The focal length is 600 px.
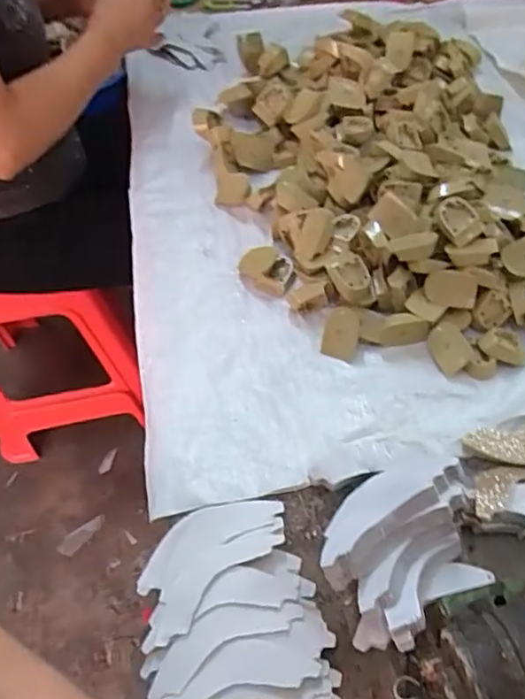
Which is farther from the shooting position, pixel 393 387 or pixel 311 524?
pixel 393 387

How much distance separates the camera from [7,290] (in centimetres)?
105.2

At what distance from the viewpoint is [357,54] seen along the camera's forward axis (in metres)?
0.94

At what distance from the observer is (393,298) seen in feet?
2.23

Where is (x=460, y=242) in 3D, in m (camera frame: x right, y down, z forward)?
(0.232, -0.119, 0.670)

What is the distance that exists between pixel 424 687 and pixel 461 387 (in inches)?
12.24

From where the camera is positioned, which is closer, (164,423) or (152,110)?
(164,423)

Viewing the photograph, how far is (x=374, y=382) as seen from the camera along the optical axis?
65.0cm

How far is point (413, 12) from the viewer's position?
1158 mm

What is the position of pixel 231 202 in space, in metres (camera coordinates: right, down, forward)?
(-0.031, -0.194, 0.859)

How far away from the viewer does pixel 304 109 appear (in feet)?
2.99

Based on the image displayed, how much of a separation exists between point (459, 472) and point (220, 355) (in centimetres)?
30.0

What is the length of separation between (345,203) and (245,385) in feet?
0.91

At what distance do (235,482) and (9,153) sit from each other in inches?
19.70

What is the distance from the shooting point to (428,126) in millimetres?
863

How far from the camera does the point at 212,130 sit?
89.3cm

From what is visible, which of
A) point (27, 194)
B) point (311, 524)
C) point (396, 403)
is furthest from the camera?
point (27, 194)

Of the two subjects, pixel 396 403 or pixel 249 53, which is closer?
pixel 396 403

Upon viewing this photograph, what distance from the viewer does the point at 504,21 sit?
3.787 ft

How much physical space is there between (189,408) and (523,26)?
3.384 ft

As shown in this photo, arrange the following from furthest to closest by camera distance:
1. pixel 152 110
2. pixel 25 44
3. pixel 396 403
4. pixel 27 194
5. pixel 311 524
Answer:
1. pixel 152 110
2. pixel 27 194
3. pixel 25 44
4. pixel 396 403
5. pixel 311 524

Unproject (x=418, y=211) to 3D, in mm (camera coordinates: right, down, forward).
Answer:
(192, -162, 713)

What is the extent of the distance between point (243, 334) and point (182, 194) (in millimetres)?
264
